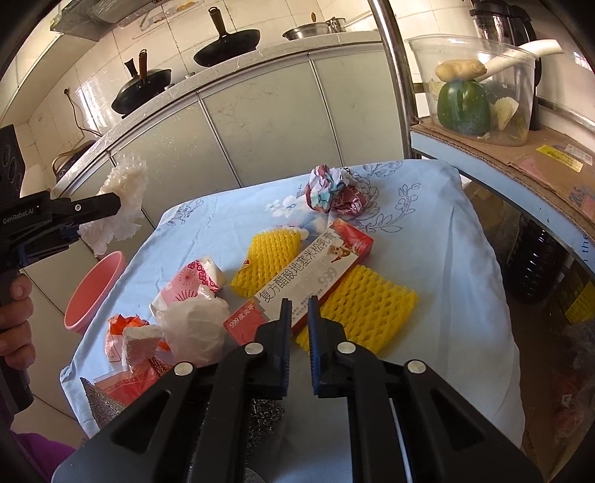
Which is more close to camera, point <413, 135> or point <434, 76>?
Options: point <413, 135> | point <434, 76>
point <434, 76>
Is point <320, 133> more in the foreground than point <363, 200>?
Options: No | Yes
No
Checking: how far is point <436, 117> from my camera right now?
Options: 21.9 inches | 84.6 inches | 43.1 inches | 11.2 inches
11.2 inches
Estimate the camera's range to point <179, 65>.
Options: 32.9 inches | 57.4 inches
32.9 inches
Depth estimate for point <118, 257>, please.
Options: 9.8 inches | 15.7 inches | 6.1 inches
15.7 inches
